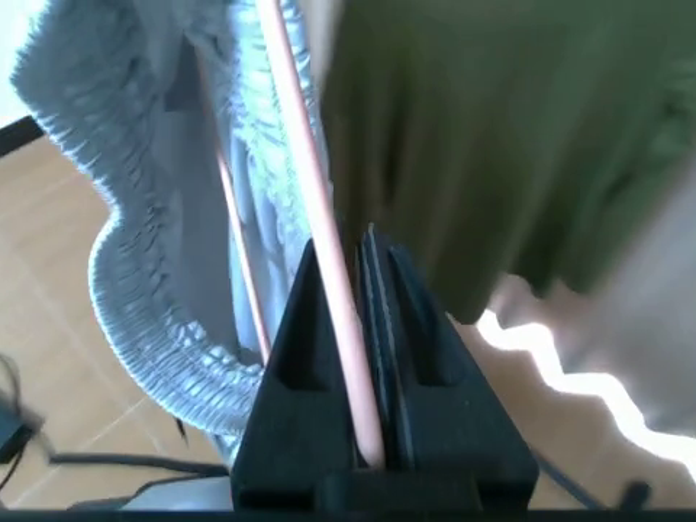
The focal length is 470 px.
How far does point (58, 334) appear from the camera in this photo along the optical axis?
46.29 inches

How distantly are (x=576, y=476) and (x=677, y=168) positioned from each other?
2.116 feet

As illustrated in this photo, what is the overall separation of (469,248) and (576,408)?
0.619 m

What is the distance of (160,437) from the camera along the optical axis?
1.040m

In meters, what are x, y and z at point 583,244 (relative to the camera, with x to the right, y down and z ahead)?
(0.386, -0.027, 0.797)

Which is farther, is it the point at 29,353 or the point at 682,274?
the point at 29,353

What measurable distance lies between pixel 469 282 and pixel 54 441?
984 mm

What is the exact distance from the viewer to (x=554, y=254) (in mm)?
808

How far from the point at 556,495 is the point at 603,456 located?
136 mm

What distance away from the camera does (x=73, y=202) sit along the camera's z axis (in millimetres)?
1411

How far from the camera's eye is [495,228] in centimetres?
61.1

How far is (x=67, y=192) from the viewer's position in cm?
143.3

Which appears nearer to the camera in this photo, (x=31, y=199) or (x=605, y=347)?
(x=605, y=347)

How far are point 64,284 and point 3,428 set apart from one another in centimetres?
41.0

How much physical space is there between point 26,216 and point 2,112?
1.519ft

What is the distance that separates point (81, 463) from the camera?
99.6 cm

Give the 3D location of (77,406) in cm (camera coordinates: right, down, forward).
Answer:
(-64.4, 34.7, 107.4)

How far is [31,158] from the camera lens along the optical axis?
151.2cm

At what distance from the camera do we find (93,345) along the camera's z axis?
116.0 cm

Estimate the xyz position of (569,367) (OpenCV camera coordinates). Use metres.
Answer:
(0.484, 0.235, 1.064)

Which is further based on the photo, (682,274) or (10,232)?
(10,232)
